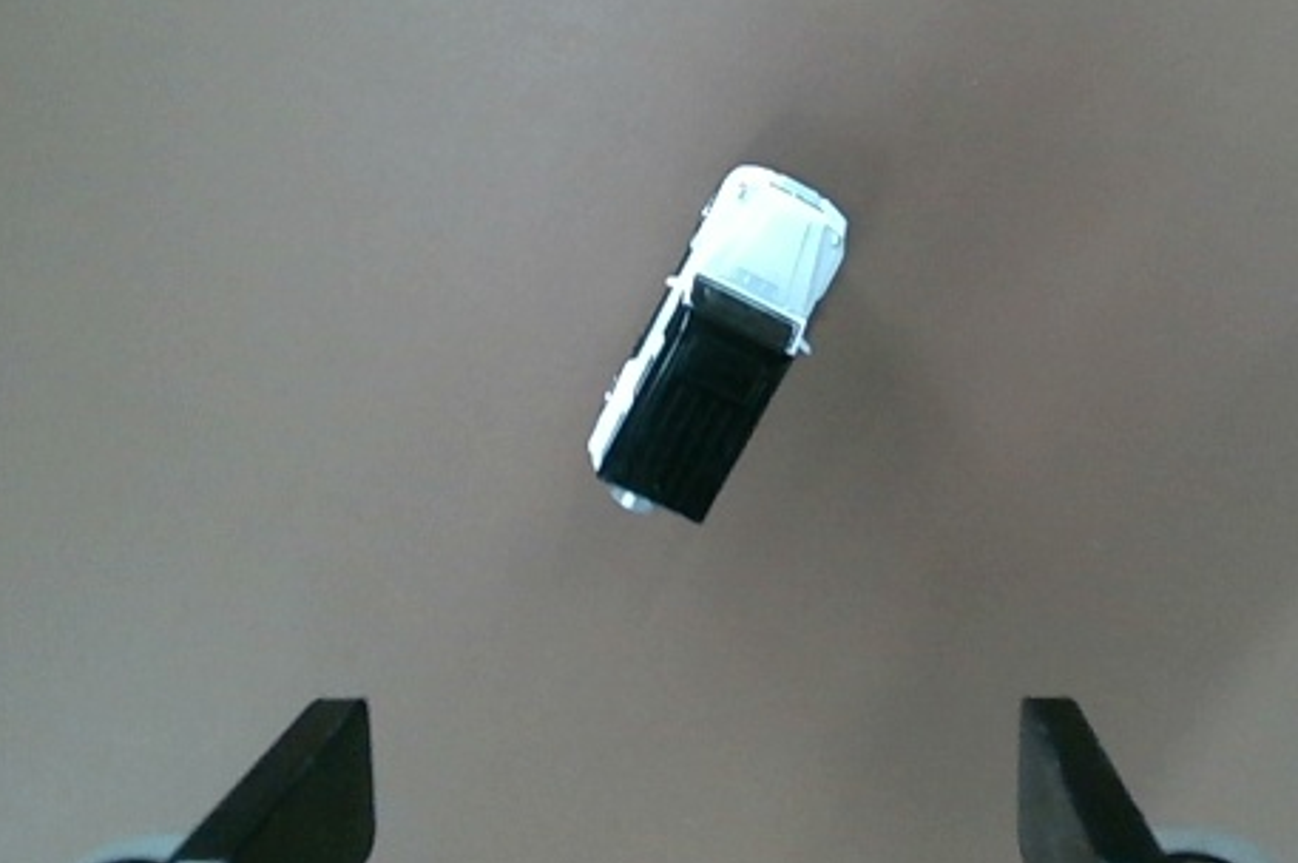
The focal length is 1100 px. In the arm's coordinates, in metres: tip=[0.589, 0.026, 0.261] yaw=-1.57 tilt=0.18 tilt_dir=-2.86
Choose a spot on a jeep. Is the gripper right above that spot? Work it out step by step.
Jeep: at (717, 356)
Spot straight below the gripper: (704, 317)
Offset right in the picture ≈ 0.004 m
Offset up in the picture ≈ -0.014 m
Picture right, in the arm's axes = (cos(yaw), sin(yaw)) = (cos(-1.57), sin(-1.57)) = (0.001, -1.000)
Picture up, in the arm's axes = (-sin(yaw), cos(yaw)) = (1.000, 0.001)
Move = offset right × picture right + offset up × picture up = 0.004 × (0.001, -1.000) + (-0.014) × (1.000, 0.001) = (-0.014, -0.004) m
New position = tip + move = (0.589, 0.026) + (-0.014, -0.004) = (0.575, 0.022) m
Distance to move = √((-0.014)² + (-0.004)²) = 0.015 m
Lined up (within 0.02 m)? 0.015 < 0.02, so yes
